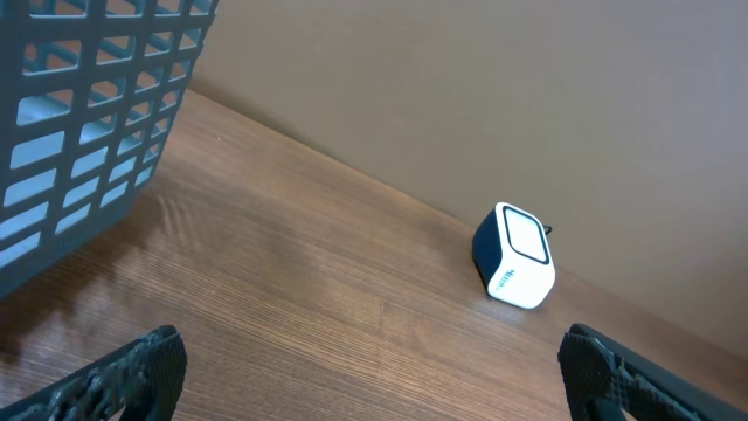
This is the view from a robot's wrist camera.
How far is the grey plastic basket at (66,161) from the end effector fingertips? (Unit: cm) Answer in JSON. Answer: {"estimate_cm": 19.4}
